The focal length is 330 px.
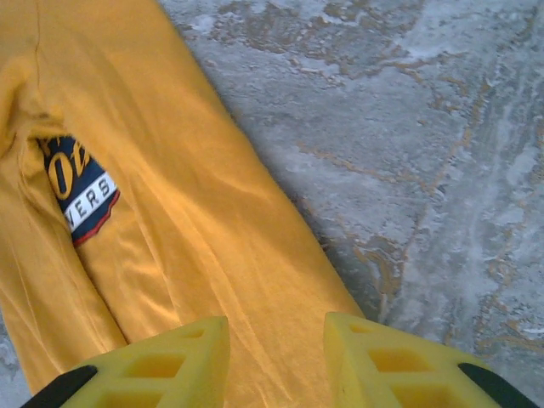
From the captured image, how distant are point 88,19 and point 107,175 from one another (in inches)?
4.42

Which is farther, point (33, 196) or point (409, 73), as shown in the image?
point (33, 196)

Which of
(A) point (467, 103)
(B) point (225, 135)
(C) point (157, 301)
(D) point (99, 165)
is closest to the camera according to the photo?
(A) point (467, 103)

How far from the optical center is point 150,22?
0.219m

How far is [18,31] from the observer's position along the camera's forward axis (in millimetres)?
258

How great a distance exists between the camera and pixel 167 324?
0.692 feet

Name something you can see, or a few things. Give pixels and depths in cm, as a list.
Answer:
- orange t-shirt [188,213]: 19.6 cm

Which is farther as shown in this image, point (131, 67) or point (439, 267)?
point (131, 67)

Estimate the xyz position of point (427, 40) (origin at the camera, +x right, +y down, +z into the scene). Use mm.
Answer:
(75, -79, 159)

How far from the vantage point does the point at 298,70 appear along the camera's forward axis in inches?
7.25

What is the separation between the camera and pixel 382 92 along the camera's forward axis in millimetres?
167

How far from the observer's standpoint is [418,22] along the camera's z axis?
0.525 ft

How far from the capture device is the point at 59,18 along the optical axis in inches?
9.63

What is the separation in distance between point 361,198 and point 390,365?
0.369ft

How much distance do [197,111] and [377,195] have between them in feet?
0.370

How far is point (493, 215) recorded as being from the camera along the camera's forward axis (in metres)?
0.148

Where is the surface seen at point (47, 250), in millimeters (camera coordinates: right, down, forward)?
(-173, 35, 251)

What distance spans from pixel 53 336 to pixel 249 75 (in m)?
0.239
